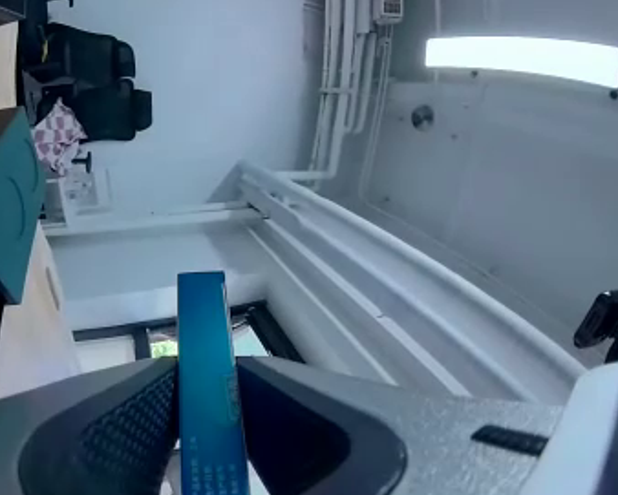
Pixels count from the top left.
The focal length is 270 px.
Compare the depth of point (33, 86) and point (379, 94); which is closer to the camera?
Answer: point (33, 86)
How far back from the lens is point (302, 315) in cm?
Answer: 165 cm
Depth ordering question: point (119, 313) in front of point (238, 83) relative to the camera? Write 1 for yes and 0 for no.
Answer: 1
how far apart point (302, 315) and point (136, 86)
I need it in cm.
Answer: 217 cm
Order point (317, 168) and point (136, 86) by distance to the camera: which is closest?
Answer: point (136, 86)
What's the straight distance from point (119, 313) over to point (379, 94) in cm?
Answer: 286 cm
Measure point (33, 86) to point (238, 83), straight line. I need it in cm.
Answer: 173 cm
